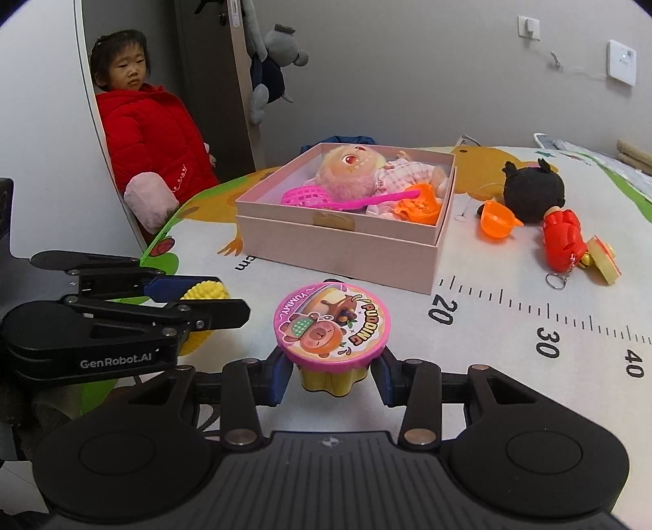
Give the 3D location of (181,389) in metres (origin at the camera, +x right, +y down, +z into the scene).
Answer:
(-0.041, 0.032, 0.073)

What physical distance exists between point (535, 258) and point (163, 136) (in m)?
0.763

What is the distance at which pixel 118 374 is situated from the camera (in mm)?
99

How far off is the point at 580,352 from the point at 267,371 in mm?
247

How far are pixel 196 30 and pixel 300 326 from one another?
1.322 meters

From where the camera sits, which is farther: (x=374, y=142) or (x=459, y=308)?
(x=374, y=142)

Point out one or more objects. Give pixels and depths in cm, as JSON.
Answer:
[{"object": "orange mould", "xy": [420, 206], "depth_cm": 29.6}, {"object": "pink scoop", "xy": [326, 200], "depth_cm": 30.9}, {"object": "doll", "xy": [367, 171], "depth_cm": 33.4}, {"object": "pudding cup", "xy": [331, 326], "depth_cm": 12.3}]

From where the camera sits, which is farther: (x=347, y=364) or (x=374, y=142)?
(x=374, y=142)

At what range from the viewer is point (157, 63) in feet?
4.331

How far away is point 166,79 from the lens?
4.469 ft

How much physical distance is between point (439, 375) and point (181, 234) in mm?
392

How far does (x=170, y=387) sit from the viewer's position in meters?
0.076

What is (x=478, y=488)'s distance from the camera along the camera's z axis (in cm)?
3.9

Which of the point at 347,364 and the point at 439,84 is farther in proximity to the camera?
the point at 439,84

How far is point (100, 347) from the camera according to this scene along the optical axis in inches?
3.64

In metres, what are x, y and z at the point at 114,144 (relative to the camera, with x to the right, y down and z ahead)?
(-0.483, -0.293, 0.504)

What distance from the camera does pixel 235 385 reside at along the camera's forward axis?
79mm

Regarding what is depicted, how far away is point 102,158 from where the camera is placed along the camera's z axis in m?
0.507
